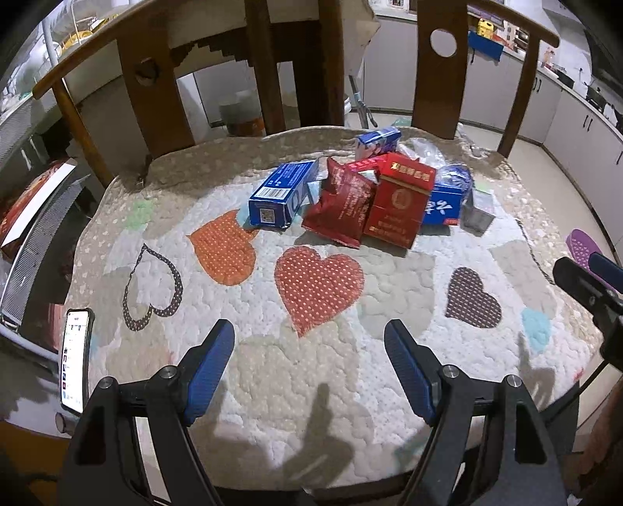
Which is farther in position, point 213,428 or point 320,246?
point 320,246

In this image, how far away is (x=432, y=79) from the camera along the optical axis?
261mm

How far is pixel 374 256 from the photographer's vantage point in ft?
0.829

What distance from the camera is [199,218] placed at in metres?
0.316

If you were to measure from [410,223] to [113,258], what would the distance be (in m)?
0.424

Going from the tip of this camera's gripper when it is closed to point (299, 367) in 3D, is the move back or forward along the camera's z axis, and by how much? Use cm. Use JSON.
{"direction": "forward", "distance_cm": 6.4}

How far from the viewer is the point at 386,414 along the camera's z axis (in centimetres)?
16.5

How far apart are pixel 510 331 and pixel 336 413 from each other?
20.1 cm

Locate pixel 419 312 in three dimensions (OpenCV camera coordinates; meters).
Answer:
(0.107, 0.052, 0.213)

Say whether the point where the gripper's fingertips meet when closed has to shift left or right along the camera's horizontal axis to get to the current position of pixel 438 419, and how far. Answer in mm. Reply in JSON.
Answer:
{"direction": "right", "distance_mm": 39}

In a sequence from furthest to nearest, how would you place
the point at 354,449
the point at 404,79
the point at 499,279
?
the point at 404,79 → the point at 499,279 → the point at 354,449

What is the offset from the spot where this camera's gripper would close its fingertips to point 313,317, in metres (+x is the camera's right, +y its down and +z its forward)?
(0.004, 0.020, 0.089)

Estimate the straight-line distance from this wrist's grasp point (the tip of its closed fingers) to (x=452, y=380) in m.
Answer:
0.083

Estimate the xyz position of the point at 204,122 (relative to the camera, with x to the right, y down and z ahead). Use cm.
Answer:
(-73.4, -95.2, 134.9)

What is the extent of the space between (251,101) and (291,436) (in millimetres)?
1333

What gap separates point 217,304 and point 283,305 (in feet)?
0.240

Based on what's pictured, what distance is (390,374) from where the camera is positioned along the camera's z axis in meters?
0.183

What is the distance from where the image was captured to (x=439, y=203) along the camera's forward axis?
24.4 cm

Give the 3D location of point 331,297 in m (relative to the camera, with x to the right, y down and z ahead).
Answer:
(0.021, 0.037, 0.229)

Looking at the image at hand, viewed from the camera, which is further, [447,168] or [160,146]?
[160,146]

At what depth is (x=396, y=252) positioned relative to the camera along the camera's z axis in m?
0.255

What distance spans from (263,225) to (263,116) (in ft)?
0.551

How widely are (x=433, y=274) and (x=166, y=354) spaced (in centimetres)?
30.0

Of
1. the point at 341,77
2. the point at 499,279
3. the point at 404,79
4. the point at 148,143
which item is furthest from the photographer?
the point at 404,79

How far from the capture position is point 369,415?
16.6 cm

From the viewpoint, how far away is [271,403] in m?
0.178
